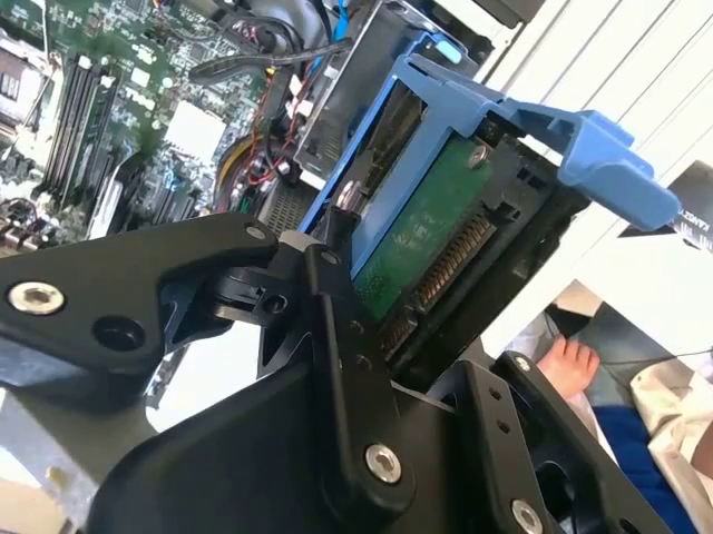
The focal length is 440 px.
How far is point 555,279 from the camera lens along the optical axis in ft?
1.724

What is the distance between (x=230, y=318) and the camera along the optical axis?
0.107 metres

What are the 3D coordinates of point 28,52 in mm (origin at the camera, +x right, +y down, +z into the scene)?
(-277, -180, 370)

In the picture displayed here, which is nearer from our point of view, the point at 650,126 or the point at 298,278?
the point at 298,278

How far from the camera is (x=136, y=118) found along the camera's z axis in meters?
0.405

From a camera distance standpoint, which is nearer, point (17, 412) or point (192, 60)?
point (17, 412)

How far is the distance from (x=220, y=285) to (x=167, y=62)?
0.359 meters

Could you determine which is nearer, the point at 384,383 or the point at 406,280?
the point at 384,383

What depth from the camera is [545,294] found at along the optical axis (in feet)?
1.759

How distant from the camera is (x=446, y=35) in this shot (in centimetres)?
25.5

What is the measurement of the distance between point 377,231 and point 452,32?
179mm

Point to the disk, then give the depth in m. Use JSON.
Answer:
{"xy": [439, 216], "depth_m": 0.112}

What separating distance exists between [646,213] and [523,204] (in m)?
0.022

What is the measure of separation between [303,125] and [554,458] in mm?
320

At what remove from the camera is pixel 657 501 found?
0.733 meters

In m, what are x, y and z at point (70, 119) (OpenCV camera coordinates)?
(-0.256, -0.131, 0.394)

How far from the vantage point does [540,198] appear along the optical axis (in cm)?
9.0

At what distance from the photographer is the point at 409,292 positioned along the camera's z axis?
112 mm
